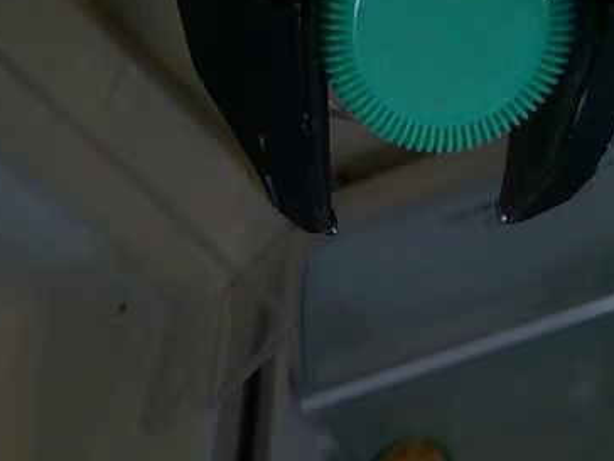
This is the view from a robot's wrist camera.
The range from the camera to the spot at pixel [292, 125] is 0.08 m.
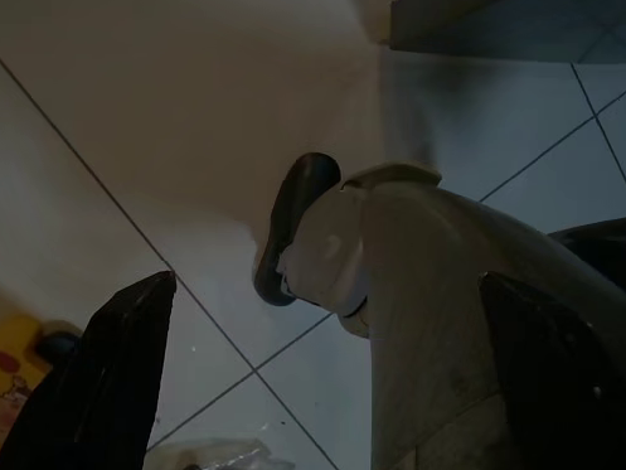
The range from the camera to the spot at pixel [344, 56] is 0.60 m.
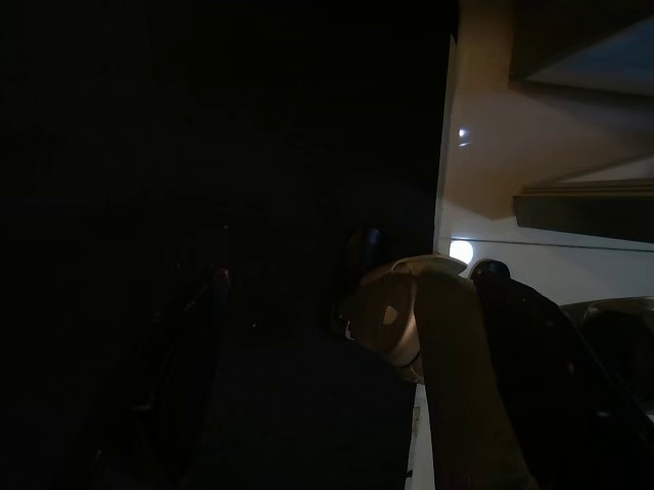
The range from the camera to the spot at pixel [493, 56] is 0.66 m.
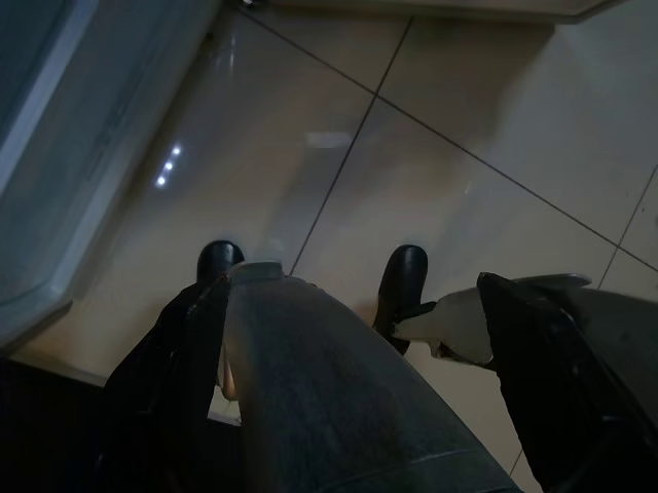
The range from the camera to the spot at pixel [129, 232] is 0.56 m.
